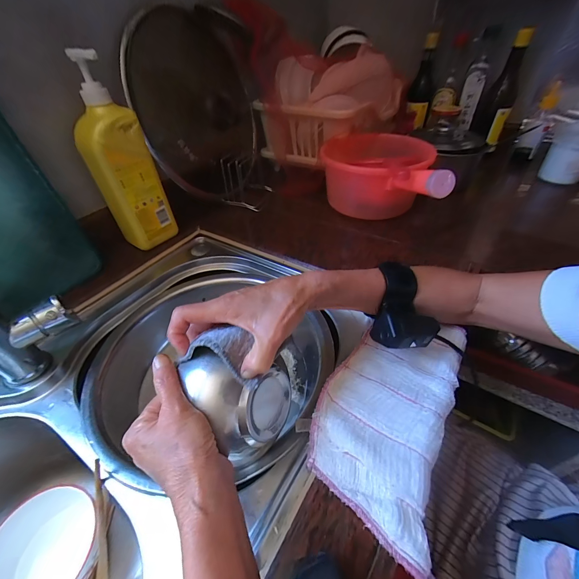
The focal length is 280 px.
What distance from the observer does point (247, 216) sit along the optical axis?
1.965 feet

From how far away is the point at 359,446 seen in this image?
25.1cm

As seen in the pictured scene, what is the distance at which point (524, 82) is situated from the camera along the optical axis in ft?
2.089

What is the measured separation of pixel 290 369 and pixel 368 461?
0.203 meters

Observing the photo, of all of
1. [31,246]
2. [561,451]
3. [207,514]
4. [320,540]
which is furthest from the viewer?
[561,451]

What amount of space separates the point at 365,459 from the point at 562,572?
0.213 meters

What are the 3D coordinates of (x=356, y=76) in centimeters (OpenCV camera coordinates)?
(15.9, -50.1, 65.9)

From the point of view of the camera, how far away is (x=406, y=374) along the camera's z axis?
310mm

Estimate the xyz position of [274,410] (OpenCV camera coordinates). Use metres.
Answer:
(-0.018, 0.137, 0.318)

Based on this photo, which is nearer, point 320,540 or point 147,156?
point 320,540

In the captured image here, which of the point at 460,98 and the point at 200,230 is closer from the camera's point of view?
the point at 200,230

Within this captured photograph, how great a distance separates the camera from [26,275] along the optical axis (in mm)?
400

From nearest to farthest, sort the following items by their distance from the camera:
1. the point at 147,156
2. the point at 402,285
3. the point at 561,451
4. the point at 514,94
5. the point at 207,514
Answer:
the point at 207,514, the point at 402,285, the point at 147,156, the point at 514,94, the point at 561,451

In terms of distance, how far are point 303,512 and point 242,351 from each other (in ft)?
0.468

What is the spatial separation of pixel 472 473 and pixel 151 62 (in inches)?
34.66

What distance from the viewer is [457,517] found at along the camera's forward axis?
16.07 inches

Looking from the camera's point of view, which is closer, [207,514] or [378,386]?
[207,514]

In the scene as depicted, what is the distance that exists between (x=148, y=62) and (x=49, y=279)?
0.421 meters

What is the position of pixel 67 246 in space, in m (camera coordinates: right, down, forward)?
(-0.345, -0.067, 0.435)

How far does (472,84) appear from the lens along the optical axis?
0.678 metres

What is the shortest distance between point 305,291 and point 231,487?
0.526ft

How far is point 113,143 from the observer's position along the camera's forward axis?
41.0 centimetres

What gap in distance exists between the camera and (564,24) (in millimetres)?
567
